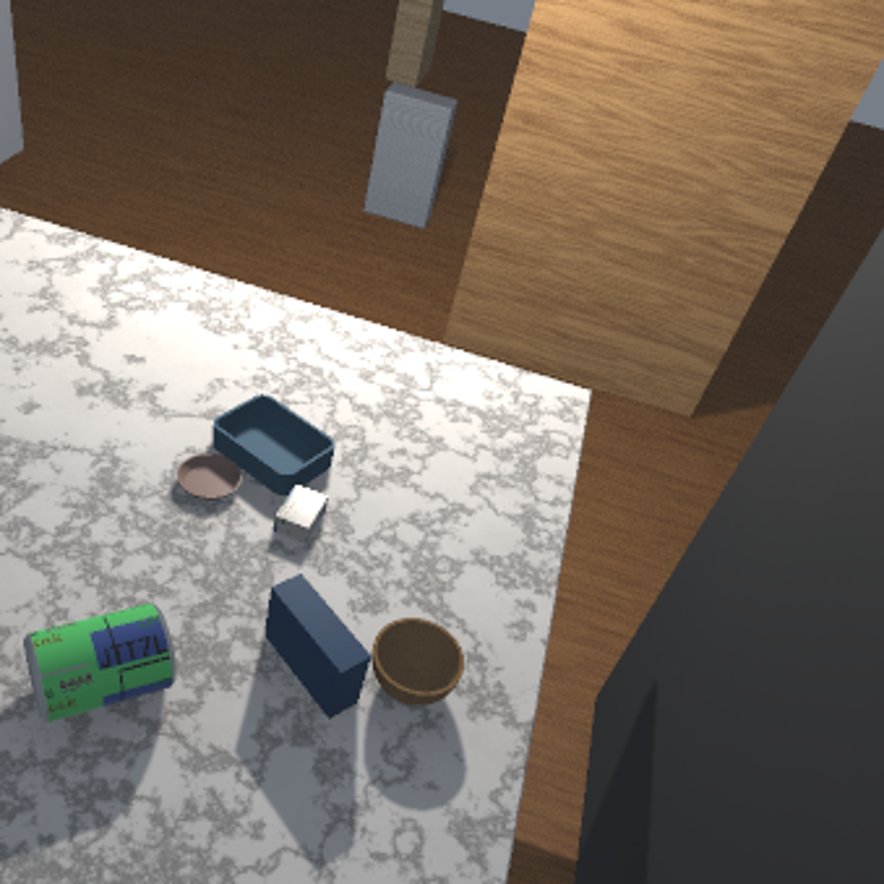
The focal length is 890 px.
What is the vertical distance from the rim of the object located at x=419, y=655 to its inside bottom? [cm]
4.3 cm
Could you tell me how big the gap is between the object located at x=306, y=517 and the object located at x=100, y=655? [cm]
18.2 cm
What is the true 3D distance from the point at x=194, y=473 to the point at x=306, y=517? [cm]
14.3 cm
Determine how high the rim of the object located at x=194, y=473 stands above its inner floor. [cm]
1.0 cm
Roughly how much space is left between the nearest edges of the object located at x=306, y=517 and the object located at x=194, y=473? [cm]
5.5 cm
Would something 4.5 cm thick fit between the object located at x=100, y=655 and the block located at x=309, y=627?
yes
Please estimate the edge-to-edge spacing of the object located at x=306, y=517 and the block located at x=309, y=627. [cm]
10.2 cm
